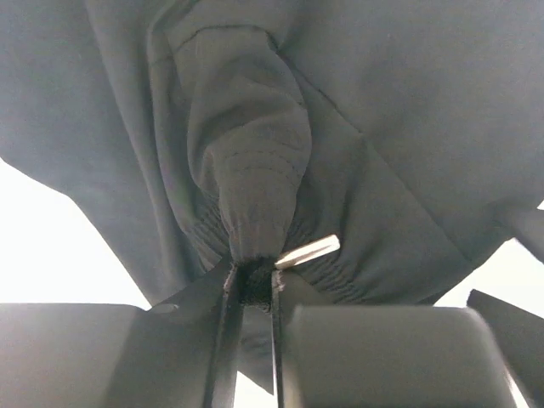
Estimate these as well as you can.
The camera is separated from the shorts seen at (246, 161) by 13.2 centimeters.
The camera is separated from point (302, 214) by 16.0 centimeters.
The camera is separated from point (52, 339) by 3.2 centimeters.
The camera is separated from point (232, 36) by 13.4 centimeters.
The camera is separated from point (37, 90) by 14.6 centimeters.
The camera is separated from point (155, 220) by 17.0 centimeters.
